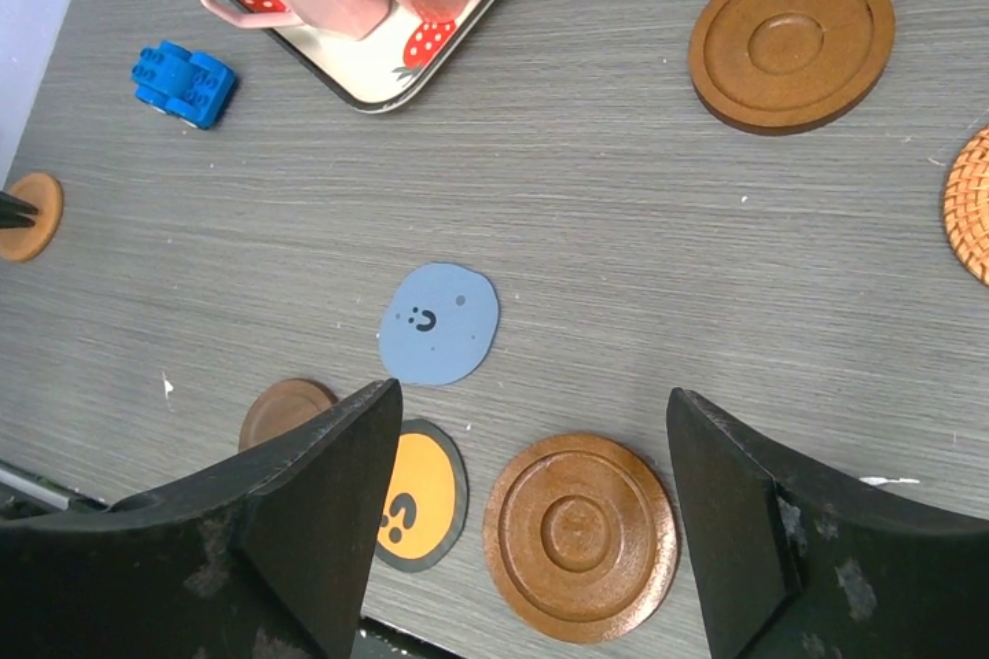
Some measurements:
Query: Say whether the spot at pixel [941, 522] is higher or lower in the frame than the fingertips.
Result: lower
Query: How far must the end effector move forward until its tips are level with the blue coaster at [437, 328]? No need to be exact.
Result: about 7 inches
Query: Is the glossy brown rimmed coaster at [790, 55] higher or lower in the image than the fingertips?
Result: higher
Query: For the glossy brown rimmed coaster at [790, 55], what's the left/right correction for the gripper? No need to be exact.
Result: right 6 inches
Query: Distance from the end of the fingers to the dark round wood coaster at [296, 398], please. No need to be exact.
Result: about 12 inches
